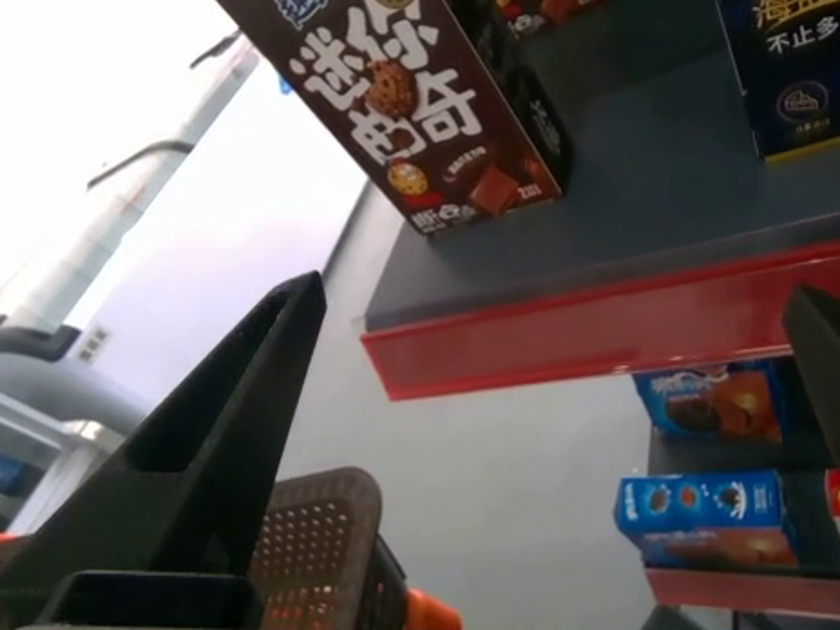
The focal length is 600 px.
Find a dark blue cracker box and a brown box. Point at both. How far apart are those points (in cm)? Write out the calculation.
Dark blue cracker box: at (701, 522), depth ≈ 47.5 cm
Brown box: at (404, 69), depth ≈ 24.3 cm
Difference in the image plane ≈ 32.7 cm
Depth difference = 47.5 − 24.3 = 23.2 cm
Total distance = √(difference in the image plane² + depth difference²) = √(32.7² + 23.2²) = 40.1 cm
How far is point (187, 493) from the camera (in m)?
0.079
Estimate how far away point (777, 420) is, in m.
0.550
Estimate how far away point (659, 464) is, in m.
0.611
